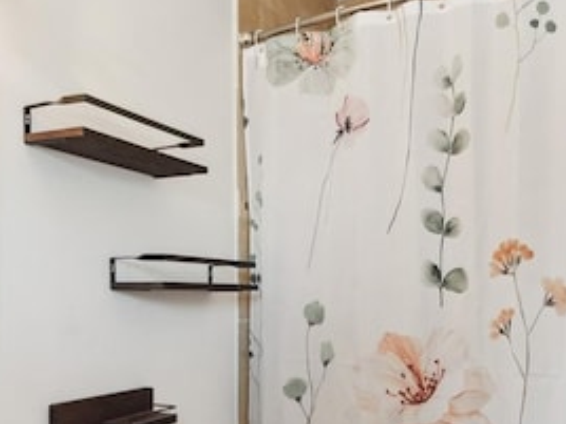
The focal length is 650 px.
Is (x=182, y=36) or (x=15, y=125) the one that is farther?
(x=182, y=36)

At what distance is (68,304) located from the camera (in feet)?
4.47

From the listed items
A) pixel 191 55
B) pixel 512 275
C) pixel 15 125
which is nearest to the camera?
pixel 15 125

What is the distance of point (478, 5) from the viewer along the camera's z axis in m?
1.67

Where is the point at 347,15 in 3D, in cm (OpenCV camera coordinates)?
(20, -58, 204)

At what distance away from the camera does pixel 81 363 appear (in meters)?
1.38

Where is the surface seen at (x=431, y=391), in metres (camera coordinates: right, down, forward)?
(0.38, 0.46, 1.59)

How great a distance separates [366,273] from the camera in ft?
5.61

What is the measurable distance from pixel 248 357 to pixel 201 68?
2.74 ft

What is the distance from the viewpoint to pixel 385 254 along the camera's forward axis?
66.6 inches

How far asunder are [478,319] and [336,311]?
1.27ft

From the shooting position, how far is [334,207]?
1.79 meters

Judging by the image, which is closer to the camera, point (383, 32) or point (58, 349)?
point (58, 349)

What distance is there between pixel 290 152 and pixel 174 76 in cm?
37

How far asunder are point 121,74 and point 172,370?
724mm

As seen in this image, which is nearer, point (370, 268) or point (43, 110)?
point (43, 110)

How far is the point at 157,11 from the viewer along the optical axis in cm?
172

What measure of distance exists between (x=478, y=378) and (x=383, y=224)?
465mm

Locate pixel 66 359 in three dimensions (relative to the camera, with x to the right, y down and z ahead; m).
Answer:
(-0.45, 0.31, 1.35)

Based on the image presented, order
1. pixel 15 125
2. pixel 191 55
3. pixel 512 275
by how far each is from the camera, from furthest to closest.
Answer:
pixel 191 55, pixel 512 275, pixel 15 125

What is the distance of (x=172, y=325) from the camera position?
165cm

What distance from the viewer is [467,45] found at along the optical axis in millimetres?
1662

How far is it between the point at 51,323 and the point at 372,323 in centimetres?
80
